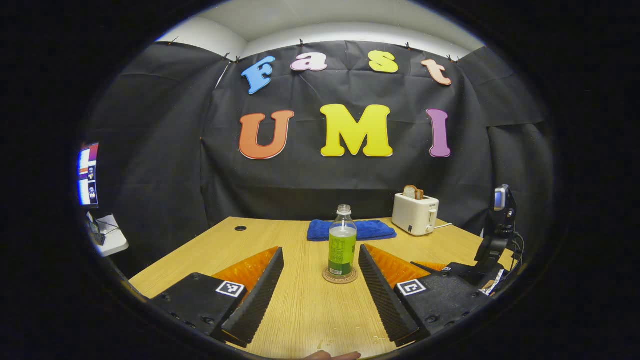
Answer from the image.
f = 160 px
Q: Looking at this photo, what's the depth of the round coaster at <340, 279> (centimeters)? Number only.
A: 29.5
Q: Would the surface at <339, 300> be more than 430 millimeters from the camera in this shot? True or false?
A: false
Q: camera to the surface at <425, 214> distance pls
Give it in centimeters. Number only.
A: 46.0
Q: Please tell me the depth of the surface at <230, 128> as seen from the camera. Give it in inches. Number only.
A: 28.2
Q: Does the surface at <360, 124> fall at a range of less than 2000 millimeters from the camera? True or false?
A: true
